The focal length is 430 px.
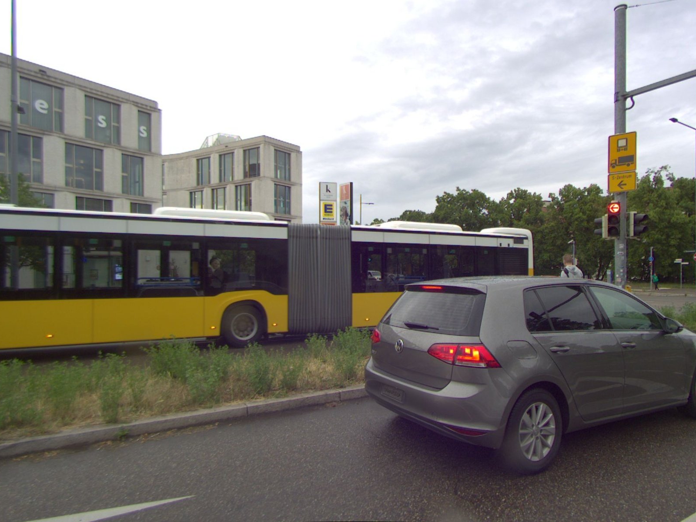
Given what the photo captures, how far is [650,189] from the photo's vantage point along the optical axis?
157 ft

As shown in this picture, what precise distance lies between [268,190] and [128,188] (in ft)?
47.9

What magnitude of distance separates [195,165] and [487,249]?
164 ft

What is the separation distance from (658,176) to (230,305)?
2269 inches

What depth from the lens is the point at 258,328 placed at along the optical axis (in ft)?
33.5

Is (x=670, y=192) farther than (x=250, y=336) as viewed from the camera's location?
Yes

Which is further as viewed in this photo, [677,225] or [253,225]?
[677,225]

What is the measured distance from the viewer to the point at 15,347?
31.2ft

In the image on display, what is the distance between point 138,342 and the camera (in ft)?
33.3

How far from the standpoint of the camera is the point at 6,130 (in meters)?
11.5

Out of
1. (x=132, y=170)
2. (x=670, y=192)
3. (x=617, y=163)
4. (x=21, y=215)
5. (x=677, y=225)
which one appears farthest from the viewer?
(x=670, y=192)

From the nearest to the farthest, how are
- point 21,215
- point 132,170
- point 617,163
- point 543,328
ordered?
point 543,328 < point 21,215 < point 617,163 < point 132,170

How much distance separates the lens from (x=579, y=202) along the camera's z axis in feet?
180

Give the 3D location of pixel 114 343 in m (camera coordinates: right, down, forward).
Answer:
(-5.40, 1.85, 10.06)

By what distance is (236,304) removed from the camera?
974cm

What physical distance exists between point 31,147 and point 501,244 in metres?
34.8

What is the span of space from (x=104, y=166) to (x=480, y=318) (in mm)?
39929

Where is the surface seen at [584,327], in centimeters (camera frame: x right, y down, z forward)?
(208, 56, 370)

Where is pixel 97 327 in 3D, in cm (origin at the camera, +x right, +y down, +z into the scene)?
(-499, 128, 870)

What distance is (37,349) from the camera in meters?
9.39

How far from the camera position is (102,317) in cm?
866

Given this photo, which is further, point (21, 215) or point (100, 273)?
point (100, 273)

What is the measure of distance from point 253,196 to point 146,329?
42578 mm
